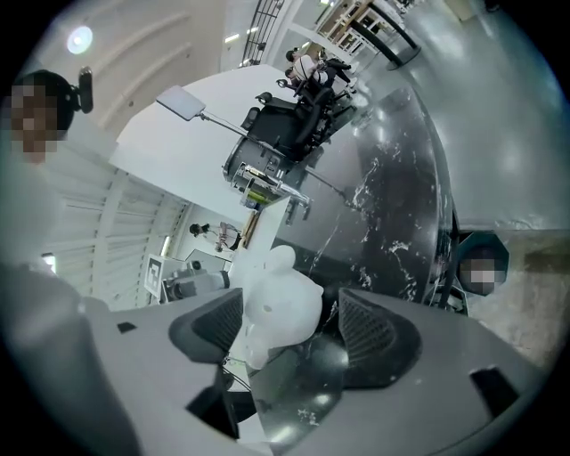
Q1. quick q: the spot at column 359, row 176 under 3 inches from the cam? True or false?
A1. False

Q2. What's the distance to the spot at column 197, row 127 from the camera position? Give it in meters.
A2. 1.606 meters

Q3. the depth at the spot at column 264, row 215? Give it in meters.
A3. 0.663 meters

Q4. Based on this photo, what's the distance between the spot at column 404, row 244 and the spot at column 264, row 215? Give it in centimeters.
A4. 62.0 centimeters

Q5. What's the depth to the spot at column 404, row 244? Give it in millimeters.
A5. 75 millimeters

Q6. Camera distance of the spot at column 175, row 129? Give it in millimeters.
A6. 1512 millimeters

